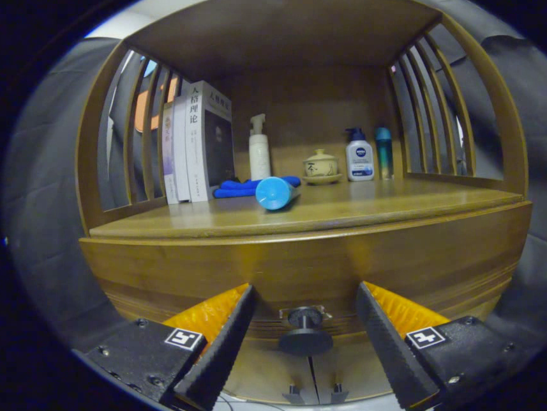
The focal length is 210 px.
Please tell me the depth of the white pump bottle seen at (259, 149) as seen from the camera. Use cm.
49.5 centimetres.
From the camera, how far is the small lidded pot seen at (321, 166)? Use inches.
Roughly 18.6 inches.
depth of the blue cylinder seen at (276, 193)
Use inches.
About 7.6 inches.
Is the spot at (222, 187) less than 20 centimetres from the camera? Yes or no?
no
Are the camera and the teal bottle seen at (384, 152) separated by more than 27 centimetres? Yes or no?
yes
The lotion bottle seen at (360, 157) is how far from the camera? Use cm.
About 46.9 centimetres from the camera.
